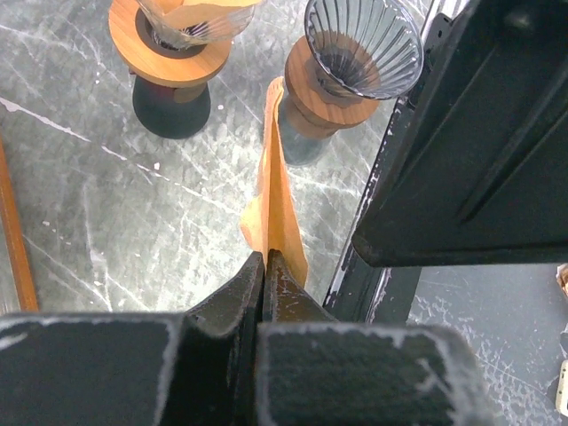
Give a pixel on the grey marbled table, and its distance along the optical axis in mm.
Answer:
[89,177], 384 mm

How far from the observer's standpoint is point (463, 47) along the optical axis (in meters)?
0.074

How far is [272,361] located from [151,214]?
0.397 meters

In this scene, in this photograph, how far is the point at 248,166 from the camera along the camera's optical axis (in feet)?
1.451

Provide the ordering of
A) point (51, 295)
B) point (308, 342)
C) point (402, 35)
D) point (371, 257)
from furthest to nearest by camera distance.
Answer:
point (51, 295) > point (402, 35) > point (371, 257) > point (308, 342)

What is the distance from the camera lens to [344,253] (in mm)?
459

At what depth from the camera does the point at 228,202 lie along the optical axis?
1.397 ft

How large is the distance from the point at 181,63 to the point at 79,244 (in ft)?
0.729

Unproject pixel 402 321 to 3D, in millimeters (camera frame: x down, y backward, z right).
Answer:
(142, -461, 159)

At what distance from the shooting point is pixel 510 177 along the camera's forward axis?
0.077 m

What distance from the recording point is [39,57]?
1.286 ft

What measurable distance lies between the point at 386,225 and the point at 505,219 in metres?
0.031

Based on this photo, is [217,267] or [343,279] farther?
[343,279]

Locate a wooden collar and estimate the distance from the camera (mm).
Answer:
(304,82), 322 mm

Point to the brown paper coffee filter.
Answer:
[277, 204]

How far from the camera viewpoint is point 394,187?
0.098 meters

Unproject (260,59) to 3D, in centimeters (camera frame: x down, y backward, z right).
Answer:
(-21.3, -47.5, -3.1)

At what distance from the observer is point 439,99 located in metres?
0.082

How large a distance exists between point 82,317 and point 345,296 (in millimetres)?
438

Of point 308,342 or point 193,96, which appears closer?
point 308,342
